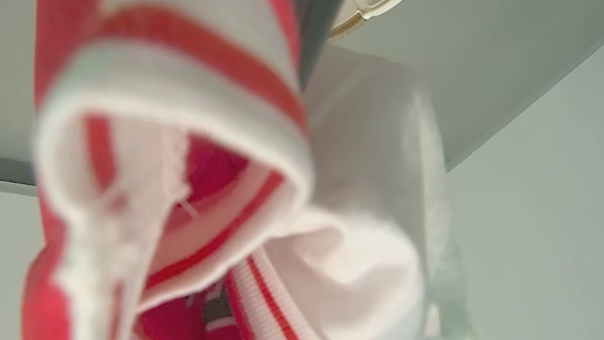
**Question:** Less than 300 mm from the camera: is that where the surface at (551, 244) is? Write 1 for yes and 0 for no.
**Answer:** 0

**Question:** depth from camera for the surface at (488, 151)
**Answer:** 823 mm

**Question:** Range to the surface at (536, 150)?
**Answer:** 752 mm

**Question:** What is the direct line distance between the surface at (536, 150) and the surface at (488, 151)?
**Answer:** 82 mm

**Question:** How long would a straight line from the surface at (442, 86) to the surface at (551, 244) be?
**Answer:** 293 mm

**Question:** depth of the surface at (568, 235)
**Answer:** 683 mm

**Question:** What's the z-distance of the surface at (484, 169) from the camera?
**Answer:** 820 mm

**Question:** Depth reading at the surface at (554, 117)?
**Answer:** 740 mm

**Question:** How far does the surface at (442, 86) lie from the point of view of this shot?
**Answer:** 842 mm

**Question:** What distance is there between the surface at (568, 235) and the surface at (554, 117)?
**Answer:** 166 mm

